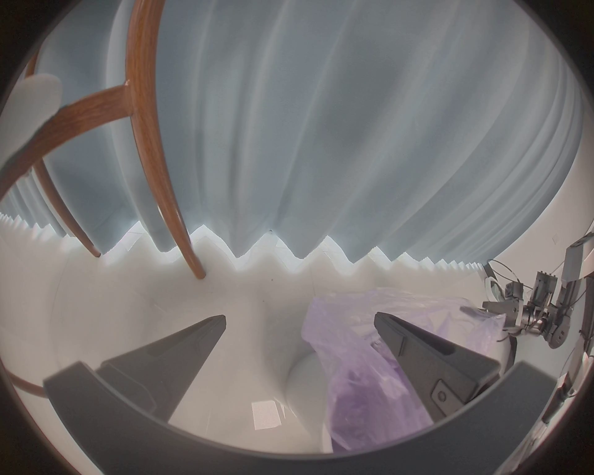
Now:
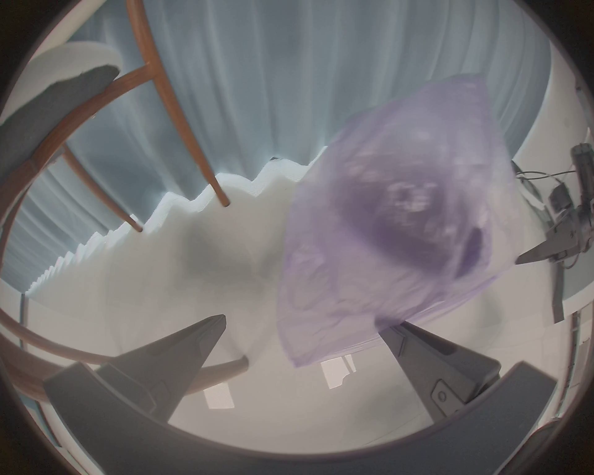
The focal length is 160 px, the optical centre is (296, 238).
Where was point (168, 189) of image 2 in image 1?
[141, 222]
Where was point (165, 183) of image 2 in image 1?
[139, 215]
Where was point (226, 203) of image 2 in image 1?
[201, 275]
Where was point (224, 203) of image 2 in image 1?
[198, 275]
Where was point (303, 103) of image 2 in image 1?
[329, 207]
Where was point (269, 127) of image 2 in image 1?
[277, 205]
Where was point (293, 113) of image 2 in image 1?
[311, 209]
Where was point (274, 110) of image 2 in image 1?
[291, 191]
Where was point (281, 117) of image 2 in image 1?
[296, 203]
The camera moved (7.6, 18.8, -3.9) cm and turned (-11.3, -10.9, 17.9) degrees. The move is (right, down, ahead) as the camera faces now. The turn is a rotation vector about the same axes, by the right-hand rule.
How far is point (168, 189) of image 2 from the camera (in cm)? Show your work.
In image 1: (141, 222)
Lens distortion: too large to triangulate
Estimated depth ~ 48.0 cm
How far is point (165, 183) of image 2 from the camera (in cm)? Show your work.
In image 1: (139, 215)
Lens distortion: too large to triangulate
Estimated depth ~ 45.3 cm
